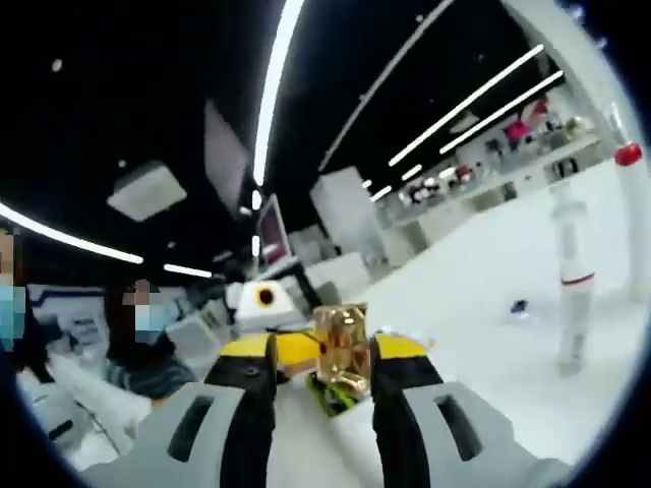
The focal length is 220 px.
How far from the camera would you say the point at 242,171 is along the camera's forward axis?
70.0 centimetres

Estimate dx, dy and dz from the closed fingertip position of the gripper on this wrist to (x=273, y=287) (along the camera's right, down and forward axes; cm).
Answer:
(-7.9, 0.4, 15.3)

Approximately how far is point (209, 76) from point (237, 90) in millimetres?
421

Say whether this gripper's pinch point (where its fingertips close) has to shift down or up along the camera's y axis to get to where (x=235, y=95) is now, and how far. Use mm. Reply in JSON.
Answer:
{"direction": "up", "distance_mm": 1729}

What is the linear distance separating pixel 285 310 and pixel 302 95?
2993 mm

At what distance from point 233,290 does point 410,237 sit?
3488mm

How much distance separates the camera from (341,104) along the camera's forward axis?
2.82m

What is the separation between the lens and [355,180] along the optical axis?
450.7 cm

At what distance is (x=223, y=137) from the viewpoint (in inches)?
26.39

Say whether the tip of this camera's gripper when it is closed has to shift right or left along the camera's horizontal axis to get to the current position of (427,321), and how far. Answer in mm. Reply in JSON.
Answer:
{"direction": "right", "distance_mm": 148}

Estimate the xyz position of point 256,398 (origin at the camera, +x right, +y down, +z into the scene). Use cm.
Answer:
(-2.4, 5.7, 6.1)

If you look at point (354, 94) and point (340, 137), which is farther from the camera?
point (340, 137)

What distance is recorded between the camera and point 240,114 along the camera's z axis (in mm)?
2194

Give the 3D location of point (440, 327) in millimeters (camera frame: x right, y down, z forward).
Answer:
(163, 118, 251)

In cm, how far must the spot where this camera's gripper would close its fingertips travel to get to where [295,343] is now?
5.8

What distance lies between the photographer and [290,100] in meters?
2.43

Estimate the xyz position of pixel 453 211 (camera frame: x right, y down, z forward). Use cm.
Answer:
(162.1, -38.8, 233.6)

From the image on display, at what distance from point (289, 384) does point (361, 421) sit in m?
0.17

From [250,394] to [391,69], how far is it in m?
3.22

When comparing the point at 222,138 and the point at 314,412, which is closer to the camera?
the point at 314,412

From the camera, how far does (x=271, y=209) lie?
0.82 metres

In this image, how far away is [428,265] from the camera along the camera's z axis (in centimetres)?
56.0

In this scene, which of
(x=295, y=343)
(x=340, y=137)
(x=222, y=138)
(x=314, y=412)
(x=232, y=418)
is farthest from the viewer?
(x=340, y=137)

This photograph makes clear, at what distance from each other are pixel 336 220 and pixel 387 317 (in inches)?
165.87

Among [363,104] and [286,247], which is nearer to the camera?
[286,247]

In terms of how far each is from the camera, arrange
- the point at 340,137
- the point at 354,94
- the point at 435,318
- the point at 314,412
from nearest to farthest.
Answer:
the point at 314,412 < the point at 435,318 < the point at 354,94 < the point at 340,137

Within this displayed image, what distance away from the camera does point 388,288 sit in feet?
1.85
